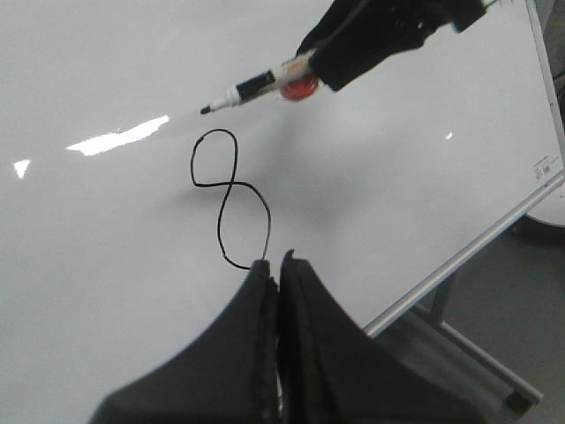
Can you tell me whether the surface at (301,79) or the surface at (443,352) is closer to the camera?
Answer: surface at (301,79)
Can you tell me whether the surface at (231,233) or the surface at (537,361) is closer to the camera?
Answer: surface at (231,233)
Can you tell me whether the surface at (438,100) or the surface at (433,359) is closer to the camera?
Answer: surface at (438,100)
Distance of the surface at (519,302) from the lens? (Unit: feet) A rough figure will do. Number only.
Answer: 5
